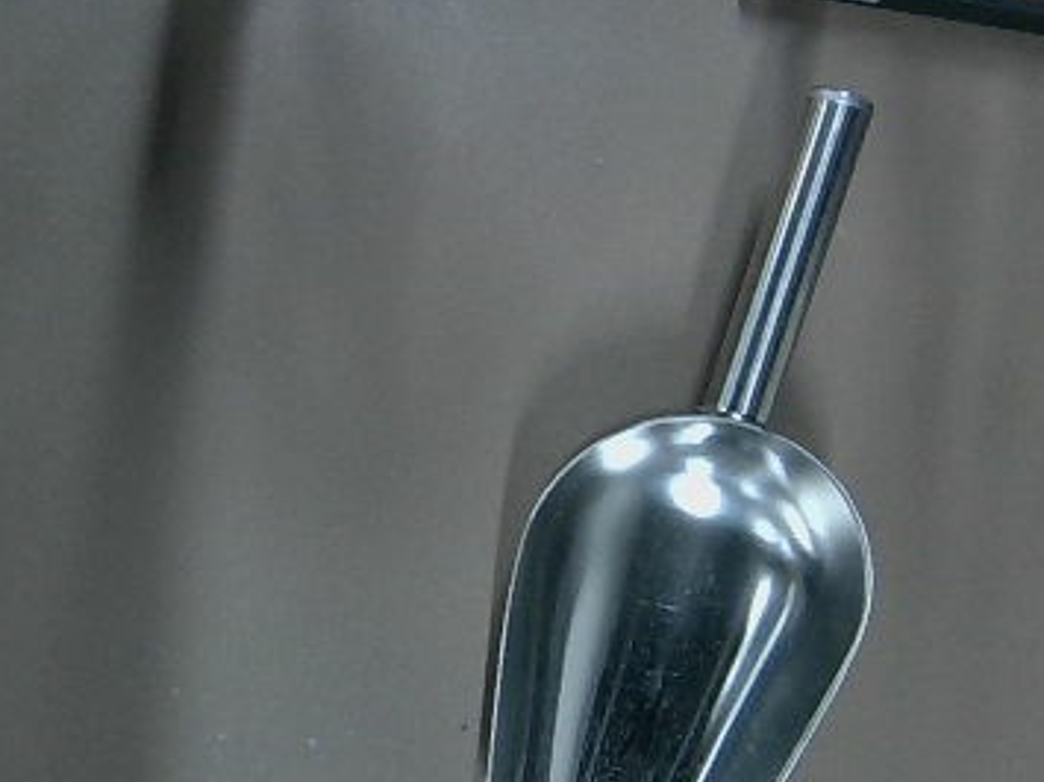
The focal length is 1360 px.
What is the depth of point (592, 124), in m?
0.422
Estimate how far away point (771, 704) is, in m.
0.380
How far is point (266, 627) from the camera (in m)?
0.407
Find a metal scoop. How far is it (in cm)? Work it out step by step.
Pixel: (686, 680)
Opposite edges: (608, 436), (871, 581)
Span in pixels = sqrt((871 - 608)^2 + (581 - 436)^2) = 300 px
Physical span: about 8.2 cm
Distance from the camera = focal length * physical span / span in pixels = 1360 * 8.2 / 300 = 37.2 cm
